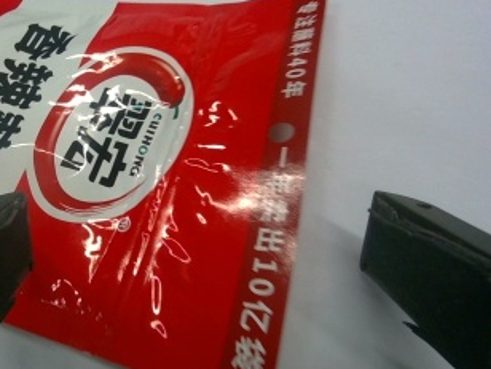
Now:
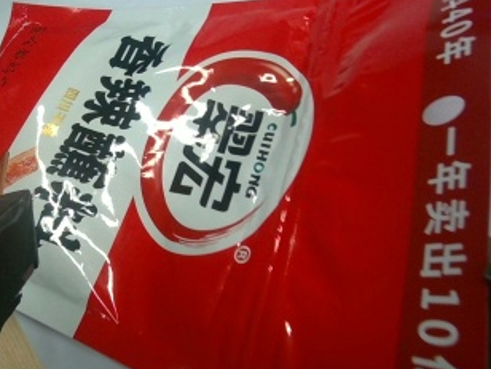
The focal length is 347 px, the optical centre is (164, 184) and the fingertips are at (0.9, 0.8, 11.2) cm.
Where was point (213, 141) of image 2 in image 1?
[105, 124]
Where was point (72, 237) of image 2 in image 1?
out of view
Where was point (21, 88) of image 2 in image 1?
out of view
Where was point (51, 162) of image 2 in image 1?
out of view
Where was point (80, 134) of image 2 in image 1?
out of view
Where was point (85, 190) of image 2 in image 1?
out of view
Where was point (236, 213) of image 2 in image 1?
[121, 188]
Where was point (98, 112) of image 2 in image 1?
out of view
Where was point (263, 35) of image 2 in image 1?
[159, 36]
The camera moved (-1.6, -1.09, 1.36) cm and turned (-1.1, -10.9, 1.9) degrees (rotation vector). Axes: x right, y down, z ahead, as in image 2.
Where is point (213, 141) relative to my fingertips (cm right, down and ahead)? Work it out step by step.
In image 1: (105, 124)
Lens distortion: small
With the camera's turn undone = (105, 124) rotated by (1.1, 10.9, -1.9) degrees = (169, 119)
Disparity in x = 169 - 213 = -44 px
Pixels from centre = 169 - 164 = 5 px
Depth = (focal length * move right - pixels from centre * move ahead) / disparity = (347 * (-1.6) - 5 * 1.36) / (-44) = (-555.2 - 6.8) / (-44) = -562 / (-44) = 12.8 cm
Right of the camera = (x - centre x) * depth / focal length = (213 - 164) * 12.8 / 347 = 1.8 cm
Down from the camera = (y - centre y) * depth / focal length = (141 - 184) * 12.8 / 347 = -1.6 cm
From the fingertips = (right, down, depth) - fingertips = (1.8, -1.6, 12.8) - (0.9, 0.8, 11.2) = (0.9, -2.4, 1.6) cm
Between the fingers? no
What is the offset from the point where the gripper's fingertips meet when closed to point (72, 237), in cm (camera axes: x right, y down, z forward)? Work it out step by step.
In image 1: out of view, so can't triangulate
Depth by eye ~ 12.7 cm
Right of the camera = (x - centre x) * depth / focal length = (72 - 164) * 12.7 / 347 = -3.4 cm
Down from the camera = (y - centre y) * depth / focal length = (237 - 184) * 12.7 / 347 = 1.9 cm
From the fingertips = (right, down, depth) - fingertips = (-3.4, 1.9, 12.7) - (0.9, 0.8, 11.2) = (-4.3, 1.1, 1.5) cm
Between the fingers? maybe
